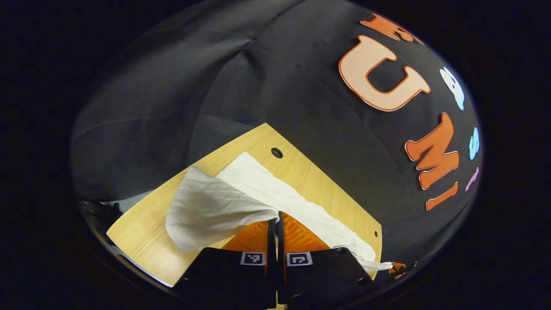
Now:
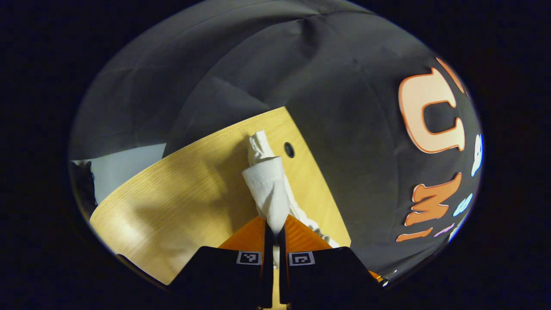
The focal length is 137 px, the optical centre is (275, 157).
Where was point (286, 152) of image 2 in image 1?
[274, 155]
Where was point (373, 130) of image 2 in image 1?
[337, 114]
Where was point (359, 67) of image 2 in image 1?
[302, 71]
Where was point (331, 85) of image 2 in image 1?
[289, 94]
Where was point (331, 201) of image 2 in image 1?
[337, 187]
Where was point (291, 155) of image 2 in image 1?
[279, 156]
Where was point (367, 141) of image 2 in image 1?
[338, 124]
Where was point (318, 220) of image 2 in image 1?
[324, 205]
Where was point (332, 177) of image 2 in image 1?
[328, 165]
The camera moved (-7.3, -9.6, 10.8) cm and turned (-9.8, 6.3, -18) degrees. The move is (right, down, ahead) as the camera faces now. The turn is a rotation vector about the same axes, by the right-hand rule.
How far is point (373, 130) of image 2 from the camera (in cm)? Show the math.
In image 1: (337, 114)
Lens distortion: too large to triangulate
Depth ≈ 37.1 cm
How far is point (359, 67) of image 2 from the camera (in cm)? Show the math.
In image 1: (302, 71)
Lens distortion: too large to triangulate
Depth ≈ 27.6 cm
